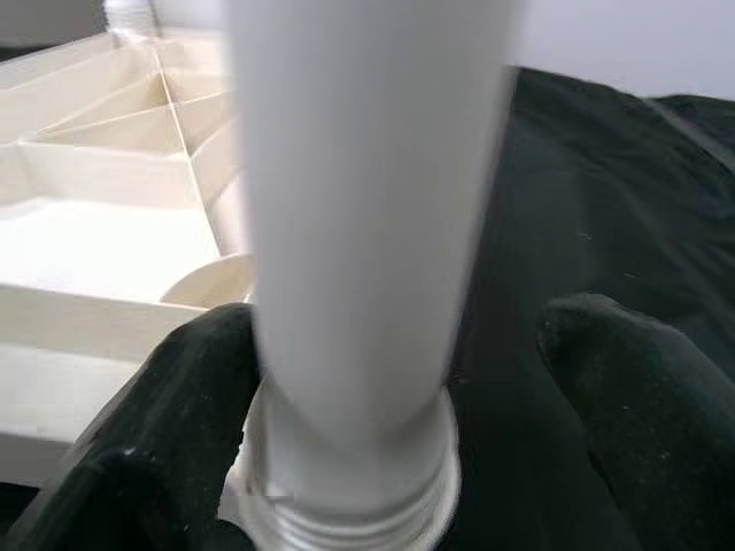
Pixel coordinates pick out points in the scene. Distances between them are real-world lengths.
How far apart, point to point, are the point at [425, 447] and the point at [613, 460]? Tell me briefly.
Around 1.3 inches.
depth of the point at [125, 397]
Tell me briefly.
Roughly 2.6 inches from the viewpoint.
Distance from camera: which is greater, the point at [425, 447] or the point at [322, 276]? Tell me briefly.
It's the point at [425, 447].
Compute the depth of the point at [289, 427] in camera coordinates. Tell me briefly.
I'd say 3.1 inches.
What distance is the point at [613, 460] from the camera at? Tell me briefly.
Its depth is about 2.9 inches.
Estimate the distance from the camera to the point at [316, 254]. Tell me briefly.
That's 2.4 inches.
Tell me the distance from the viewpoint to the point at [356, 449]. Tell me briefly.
Estimated at 3.1 inches.
